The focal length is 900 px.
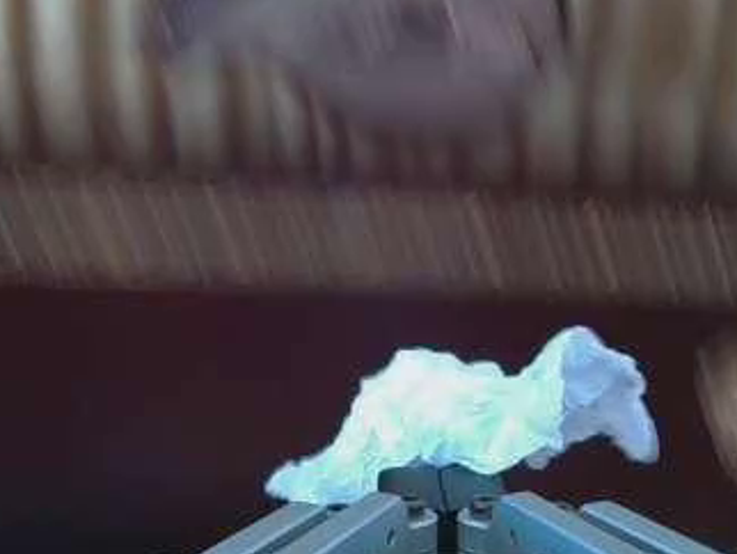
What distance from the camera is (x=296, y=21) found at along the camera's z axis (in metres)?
1.62

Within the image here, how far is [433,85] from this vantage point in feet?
5.34

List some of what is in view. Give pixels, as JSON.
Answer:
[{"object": "white crumpled scrap", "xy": [470, 404]}]

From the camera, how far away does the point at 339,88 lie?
164.0cm

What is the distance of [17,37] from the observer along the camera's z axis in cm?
205.1

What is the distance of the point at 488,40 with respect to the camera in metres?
1.60

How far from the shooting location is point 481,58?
1602 mm

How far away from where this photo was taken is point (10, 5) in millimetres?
2030
